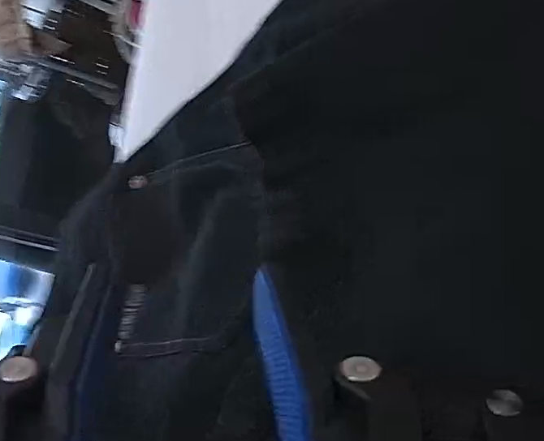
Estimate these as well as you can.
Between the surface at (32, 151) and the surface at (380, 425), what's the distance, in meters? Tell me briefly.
Close to 1.72 m.
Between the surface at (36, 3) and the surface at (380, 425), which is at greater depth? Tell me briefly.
I'd go with the surface at (36, 3).
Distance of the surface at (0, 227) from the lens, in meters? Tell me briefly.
Roughly 1.16 m.
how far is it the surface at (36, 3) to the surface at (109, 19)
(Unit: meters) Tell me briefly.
Straight line: 0.28 m.
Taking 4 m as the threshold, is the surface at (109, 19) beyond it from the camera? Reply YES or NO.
NO
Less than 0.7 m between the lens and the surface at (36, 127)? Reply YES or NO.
NO
